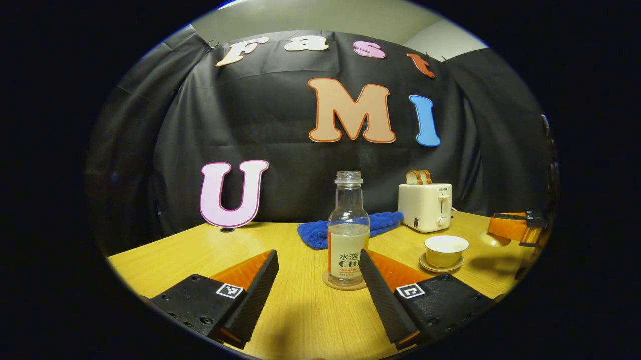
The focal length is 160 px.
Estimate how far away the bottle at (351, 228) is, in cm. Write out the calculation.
Actual size ~ 5.2 cm
Opposite edges: (327, 228), (369, 228)
Size in the image = 369 - 327 = 42 px
Depth = focal length * actual size / size in the image = 160 * 5.2 / 42 = 19.8 cm
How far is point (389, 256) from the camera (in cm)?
27.4
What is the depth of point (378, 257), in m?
0.120
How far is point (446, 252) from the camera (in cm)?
16.0
